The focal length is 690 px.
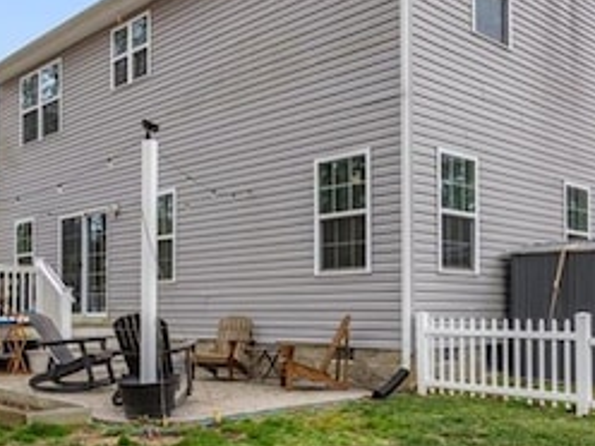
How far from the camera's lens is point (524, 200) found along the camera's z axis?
983 cm

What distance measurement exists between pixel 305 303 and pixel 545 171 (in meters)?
4.08

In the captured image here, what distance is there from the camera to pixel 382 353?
811 centimetres

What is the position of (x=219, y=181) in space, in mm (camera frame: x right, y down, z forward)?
(-1179, -600, 10164)

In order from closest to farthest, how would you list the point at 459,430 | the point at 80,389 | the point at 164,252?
the point at 459,430 < the point at 80,389 < the point at 164,252

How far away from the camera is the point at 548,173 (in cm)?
1034

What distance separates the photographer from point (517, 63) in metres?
9.96

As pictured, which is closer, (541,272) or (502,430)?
(502,430)

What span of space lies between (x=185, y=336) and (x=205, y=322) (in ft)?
1.74

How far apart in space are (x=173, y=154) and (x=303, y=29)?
2.96 metres

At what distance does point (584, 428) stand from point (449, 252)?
2.89m

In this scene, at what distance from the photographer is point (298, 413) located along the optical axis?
6.69 m

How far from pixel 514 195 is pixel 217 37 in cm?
479

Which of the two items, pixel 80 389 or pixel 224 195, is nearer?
pixel 80 389

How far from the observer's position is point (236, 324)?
371 inches

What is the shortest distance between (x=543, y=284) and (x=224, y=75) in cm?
526

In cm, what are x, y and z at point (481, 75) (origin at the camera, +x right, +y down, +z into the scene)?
(232, -187, 932)

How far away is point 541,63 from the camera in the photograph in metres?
10.4

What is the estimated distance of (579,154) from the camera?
36.2 feet

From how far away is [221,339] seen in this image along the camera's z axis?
9395mm

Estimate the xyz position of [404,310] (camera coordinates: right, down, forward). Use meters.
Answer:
(1.19, 1.01, 7.96)

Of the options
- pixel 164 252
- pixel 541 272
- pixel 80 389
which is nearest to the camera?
pixel 80 389

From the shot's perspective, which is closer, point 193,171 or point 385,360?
point 385,360
